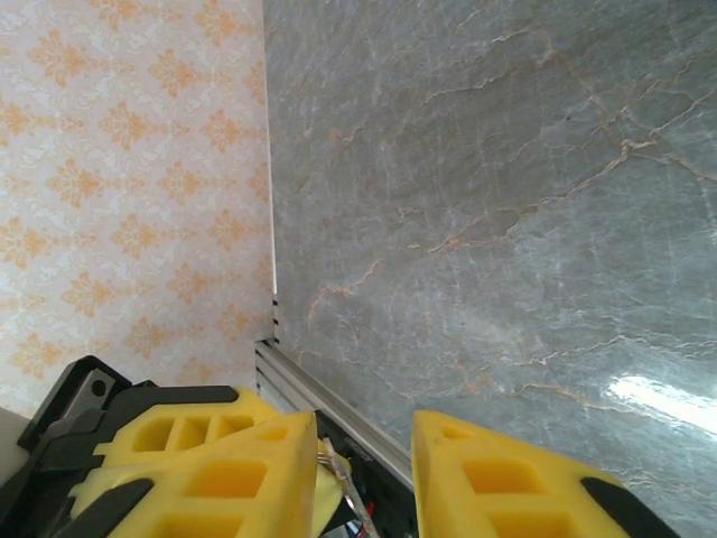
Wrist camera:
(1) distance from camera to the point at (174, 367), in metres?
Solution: 0.637 metres
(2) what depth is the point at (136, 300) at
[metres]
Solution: 0.595 metres
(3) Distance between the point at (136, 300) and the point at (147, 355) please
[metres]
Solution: 0.082 metres
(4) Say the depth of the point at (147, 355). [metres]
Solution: 0.615 metres
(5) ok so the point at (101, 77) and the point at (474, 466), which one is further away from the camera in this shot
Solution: The point at (101, 77)
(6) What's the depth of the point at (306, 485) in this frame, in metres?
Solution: 0.078 metres
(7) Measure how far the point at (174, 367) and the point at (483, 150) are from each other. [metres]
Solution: 0.553 metres
